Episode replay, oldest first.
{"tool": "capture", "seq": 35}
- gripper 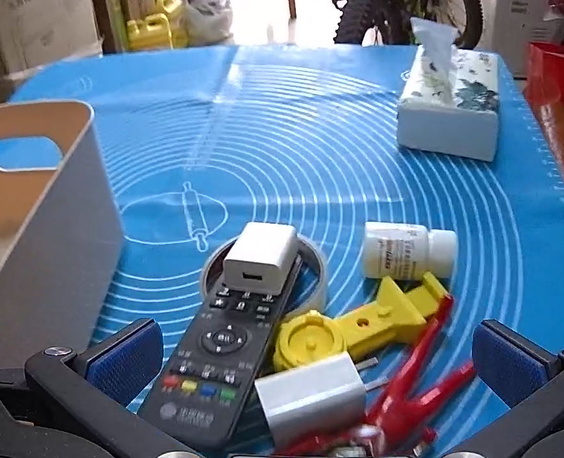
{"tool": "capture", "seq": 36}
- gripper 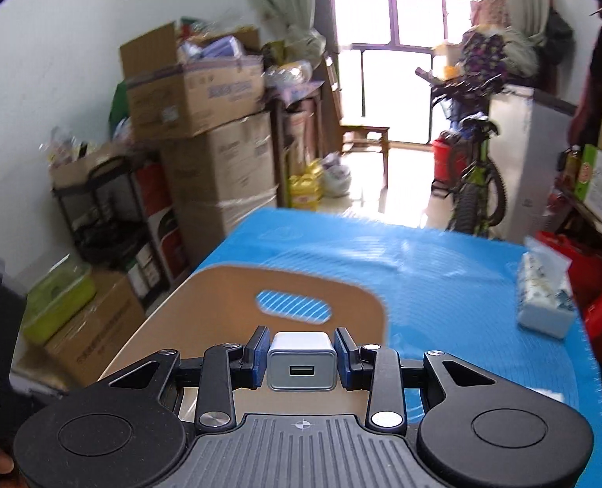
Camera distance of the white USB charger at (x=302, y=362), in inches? around 4.1 inches
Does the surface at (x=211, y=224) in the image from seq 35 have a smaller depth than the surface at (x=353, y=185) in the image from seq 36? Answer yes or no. yes
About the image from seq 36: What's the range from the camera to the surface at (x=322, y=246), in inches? around 20.7 inches
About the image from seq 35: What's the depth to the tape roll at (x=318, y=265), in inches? around 12.6 inches
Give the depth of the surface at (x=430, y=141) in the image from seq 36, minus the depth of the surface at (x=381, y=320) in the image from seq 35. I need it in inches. 97.0 inches
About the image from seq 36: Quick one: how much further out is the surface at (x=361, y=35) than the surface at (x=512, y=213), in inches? around 46.2 inches
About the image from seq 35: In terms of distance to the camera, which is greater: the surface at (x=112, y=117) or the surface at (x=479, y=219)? the surface at (x=112, y=117)
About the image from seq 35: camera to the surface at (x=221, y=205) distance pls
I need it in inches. around 15.6 inches
